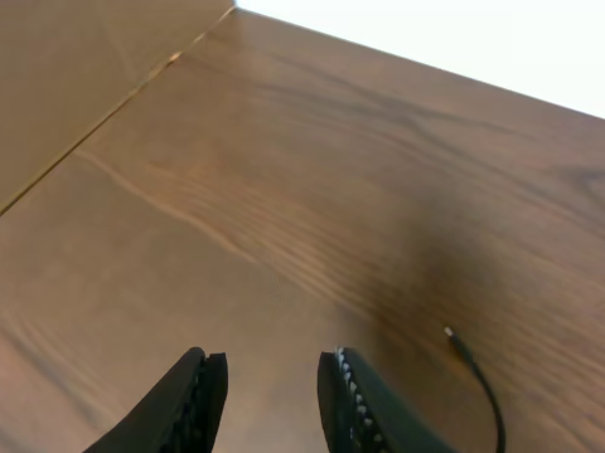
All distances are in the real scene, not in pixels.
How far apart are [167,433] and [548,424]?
1.164ft

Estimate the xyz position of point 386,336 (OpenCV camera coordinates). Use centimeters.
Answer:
(7.2, 9.5, 36.0)

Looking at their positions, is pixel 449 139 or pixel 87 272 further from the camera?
pixel 449 139

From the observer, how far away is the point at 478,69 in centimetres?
51.3

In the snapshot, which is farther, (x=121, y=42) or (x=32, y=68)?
(x=121, y=42)

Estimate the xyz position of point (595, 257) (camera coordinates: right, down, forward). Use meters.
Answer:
(0.269, 0.029, 0.394)

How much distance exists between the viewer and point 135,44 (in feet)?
1.65

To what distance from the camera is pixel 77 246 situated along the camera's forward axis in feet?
1.36

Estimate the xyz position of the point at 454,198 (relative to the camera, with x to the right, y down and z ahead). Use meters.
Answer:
(0.155, -0.029, 0.433)

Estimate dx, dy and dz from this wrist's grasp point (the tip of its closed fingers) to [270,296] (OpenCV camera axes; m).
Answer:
(-0.023, 0.031, 0.287)

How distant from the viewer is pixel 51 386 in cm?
34.1

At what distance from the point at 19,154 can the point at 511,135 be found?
1.816 feet

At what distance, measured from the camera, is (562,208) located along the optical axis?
423 mm

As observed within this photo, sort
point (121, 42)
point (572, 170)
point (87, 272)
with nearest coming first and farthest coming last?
1. point (87, 272)
2. point (572, 170)
3. point (121, 42)

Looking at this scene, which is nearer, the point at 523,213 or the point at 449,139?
the point at 523,213

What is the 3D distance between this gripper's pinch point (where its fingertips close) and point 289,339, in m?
0.27

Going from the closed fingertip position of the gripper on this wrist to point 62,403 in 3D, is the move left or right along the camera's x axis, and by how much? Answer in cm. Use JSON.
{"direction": "left", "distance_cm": 19.8}

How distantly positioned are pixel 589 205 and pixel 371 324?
0.834 feet

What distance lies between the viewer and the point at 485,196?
0.43 metres

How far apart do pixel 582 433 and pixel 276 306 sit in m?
0.25

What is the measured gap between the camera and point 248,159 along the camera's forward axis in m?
0.47

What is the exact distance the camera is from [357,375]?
0.08 meters

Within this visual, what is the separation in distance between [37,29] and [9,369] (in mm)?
335

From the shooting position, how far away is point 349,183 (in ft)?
1.47

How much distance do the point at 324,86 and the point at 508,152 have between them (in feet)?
0.76

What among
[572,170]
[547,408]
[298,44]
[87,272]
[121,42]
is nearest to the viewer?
[547,408]

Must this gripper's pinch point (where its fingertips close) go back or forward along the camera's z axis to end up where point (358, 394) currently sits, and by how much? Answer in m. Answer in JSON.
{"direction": "back", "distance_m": 0.021}
